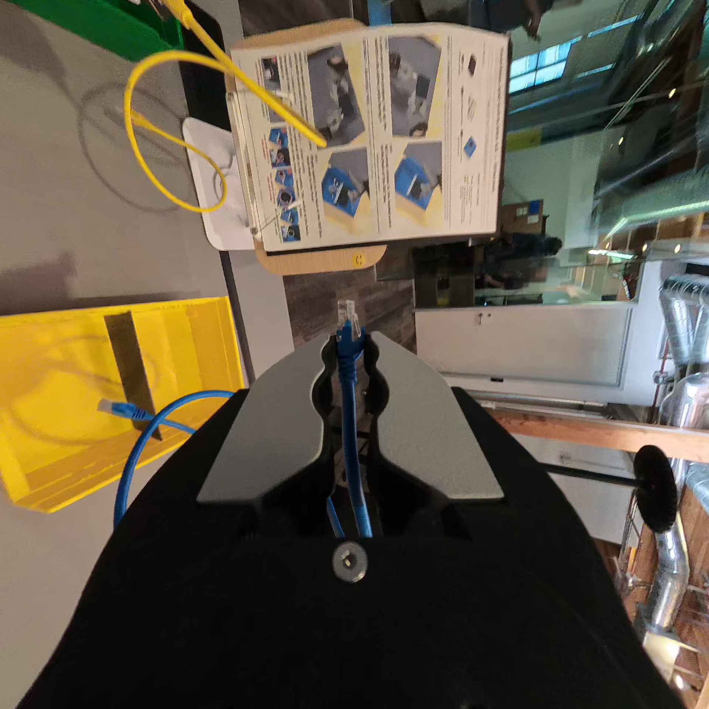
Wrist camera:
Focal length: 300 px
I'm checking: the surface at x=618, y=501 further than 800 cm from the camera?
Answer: No.
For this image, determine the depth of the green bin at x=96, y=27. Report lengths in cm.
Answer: ~38.1 cm.
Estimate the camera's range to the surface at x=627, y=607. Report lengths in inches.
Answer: ~158.3 in.
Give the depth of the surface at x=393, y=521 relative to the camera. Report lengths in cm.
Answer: ~117.2 cm.
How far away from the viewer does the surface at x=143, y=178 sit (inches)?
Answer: ~18.8 in.
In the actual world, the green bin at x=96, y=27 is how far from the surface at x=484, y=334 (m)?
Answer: ~4.136 m.
